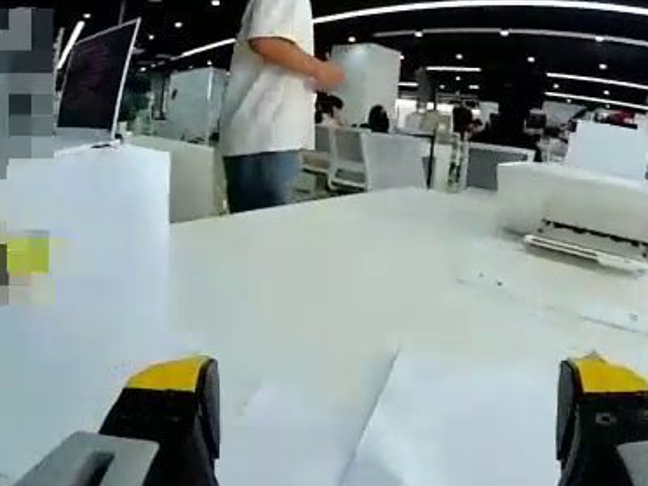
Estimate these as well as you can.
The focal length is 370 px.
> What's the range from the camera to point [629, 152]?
Approx. 66.1 centimetres
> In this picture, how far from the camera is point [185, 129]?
Approx. 312.9 centimetres
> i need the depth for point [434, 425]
Approx. 22.9 centimetres
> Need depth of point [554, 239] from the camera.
Approx. 59.2 centimetres
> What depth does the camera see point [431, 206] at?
Approx. 89.5 centimetres
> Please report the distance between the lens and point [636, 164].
Approx. 64.4 centimetres
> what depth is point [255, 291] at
Approx. 42.4 centimetres
